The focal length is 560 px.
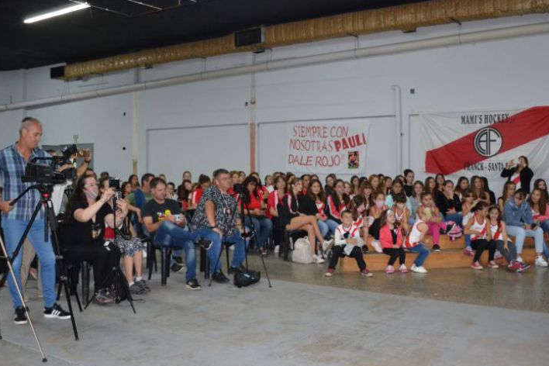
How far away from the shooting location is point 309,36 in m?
11.1

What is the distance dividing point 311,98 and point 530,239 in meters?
5.61

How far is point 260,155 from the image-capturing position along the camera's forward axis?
1303cm

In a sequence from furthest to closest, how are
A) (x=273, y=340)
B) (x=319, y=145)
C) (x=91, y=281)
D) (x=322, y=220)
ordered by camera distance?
1. (x=319, y=145)
2. (x=322, y=220)
3. (x=91, y=281)
4. (x=273, y=340)

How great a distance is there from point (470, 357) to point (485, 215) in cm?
390

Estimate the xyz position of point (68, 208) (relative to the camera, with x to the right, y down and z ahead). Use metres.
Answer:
(-1.89, 0.23, 5.22)

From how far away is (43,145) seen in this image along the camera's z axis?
18.0 metres

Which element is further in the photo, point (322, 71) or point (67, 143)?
point (67, 143)

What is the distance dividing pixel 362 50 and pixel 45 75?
11.0m

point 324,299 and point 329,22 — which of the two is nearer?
point 324,299

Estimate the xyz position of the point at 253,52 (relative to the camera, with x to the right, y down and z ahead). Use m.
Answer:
(-0.46, -2.96, 12.86)

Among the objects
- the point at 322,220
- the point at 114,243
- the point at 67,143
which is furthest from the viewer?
the point at 67,143

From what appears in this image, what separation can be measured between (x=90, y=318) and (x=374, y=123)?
7.79 meters

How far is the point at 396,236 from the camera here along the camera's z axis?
712 cm

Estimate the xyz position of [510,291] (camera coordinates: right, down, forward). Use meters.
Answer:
(2.48, 1.14, 5.86)

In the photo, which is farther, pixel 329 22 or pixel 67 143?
pixel 67 143

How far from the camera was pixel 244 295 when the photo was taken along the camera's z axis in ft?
18.9

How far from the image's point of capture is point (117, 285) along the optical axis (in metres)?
5.30

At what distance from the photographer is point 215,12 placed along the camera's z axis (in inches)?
430

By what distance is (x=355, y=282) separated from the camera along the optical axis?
6.35 meters

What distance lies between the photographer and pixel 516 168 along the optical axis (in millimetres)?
9534

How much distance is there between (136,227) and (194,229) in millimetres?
1905

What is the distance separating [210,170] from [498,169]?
6921 millimetres
